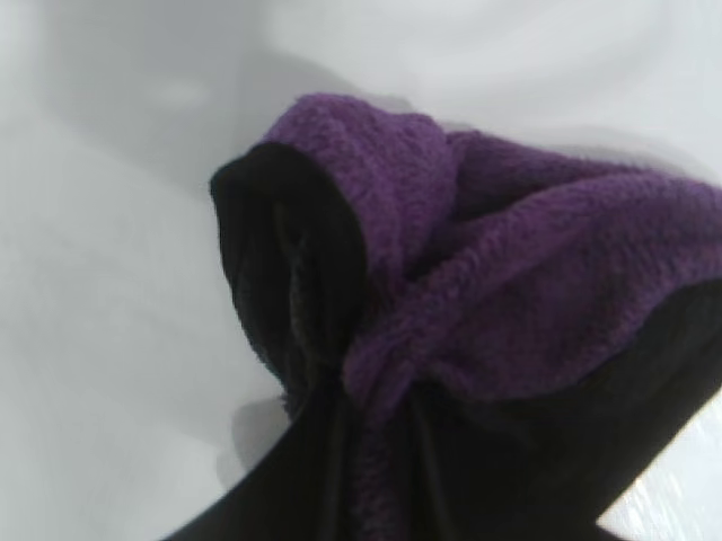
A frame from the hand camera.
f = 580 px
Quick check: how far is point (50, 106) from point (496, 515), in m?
approx. 0.125 m

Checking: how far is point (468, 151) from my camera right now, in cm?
approx. 12.6 cm

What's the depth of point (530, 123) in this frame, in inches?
approx. 4.7 in

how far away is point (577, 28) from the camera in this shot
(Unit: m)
approx. 0.117 m

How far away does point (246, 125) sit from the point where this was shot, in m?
approx. 0.126 m

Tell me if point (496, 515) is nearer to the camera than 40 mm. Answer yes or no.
no

